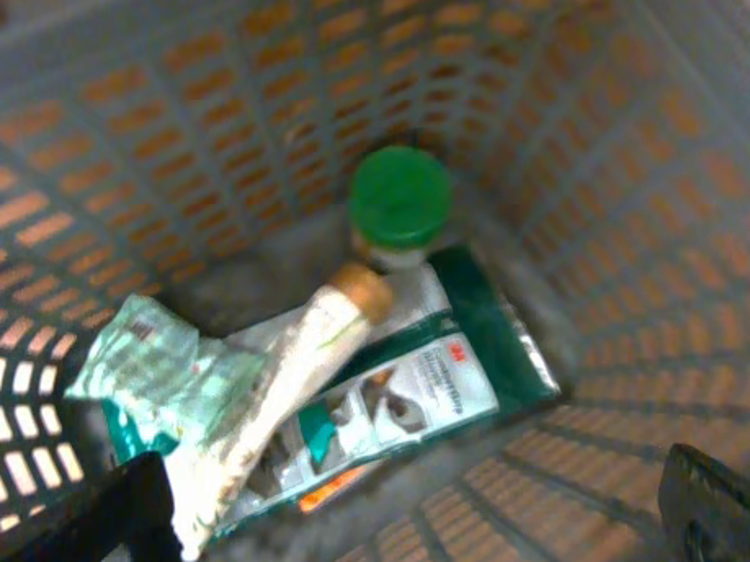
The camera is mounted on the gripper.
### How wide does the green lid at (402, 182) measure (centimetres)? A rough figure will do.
7

